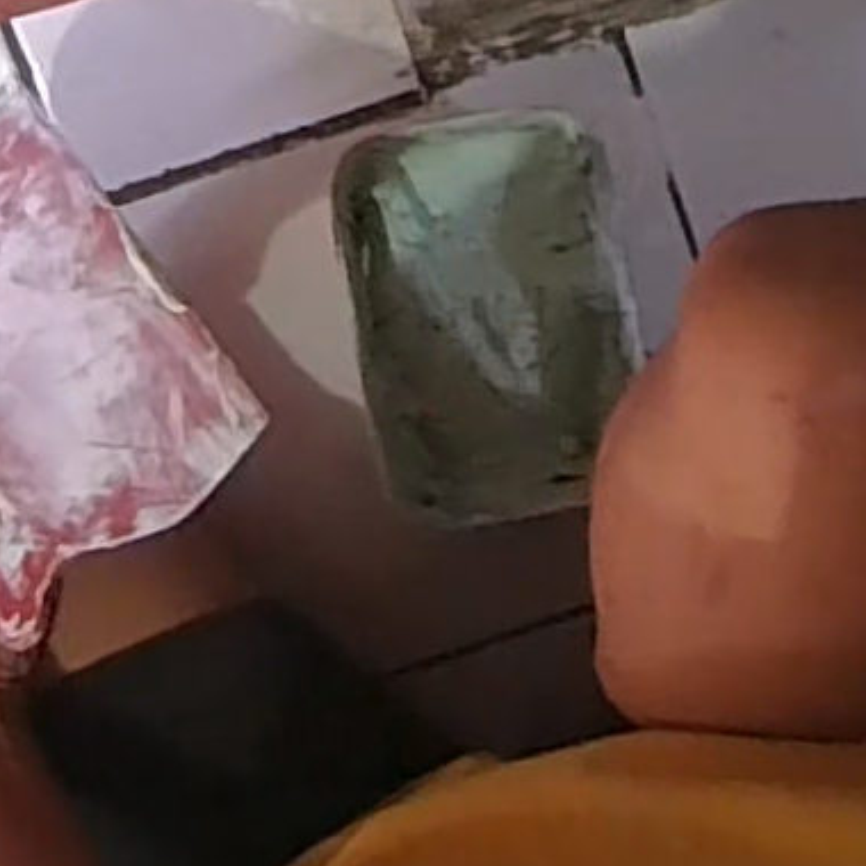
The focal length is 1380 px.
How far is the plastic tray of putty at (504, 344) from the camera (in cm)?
71.4
